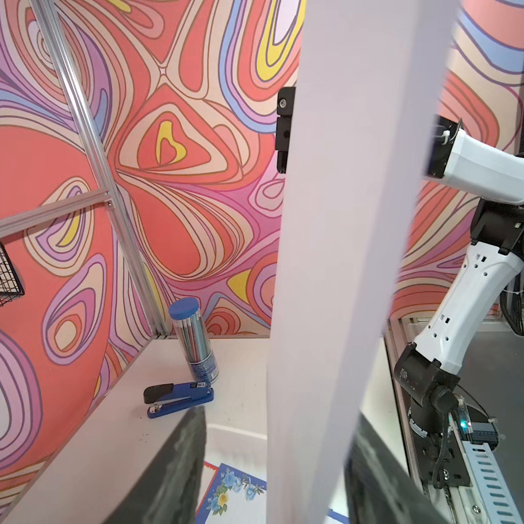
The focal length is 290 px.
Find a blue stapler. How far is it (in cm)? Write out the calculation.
Position in the image: (171, 397)
Edges: (145, 403), (211, 387)
Size in the image = √((211 - 145)² + (403 - 387)²) = 68 px
Physical size ≈ 15.2 cm
Distance from the camera = focal length × physical size / size in the image = 290 × 15.2 / 68 = 64.8 cm
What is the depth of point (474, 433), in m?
0.499
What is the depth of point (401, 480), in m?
0.064
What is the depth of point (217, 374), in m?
0.746
